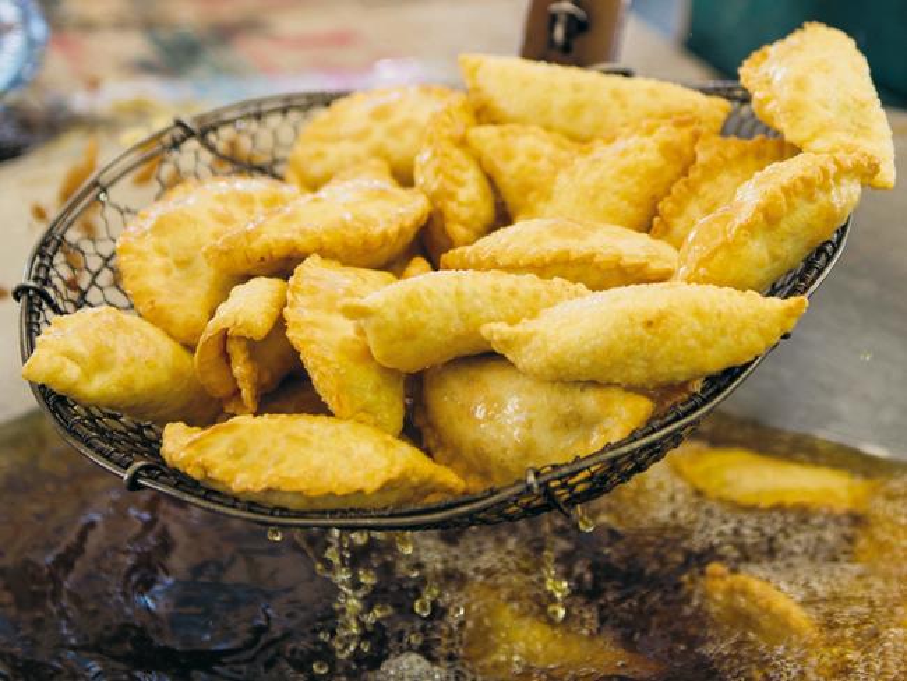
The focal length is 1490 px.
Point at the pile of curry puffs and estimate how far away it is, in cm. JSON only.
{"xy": [470, 275], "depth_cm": 47.0}
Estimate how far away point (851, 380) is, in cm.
66.3
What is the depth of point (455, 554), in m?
0.579
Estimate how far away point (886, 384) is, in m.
0.653
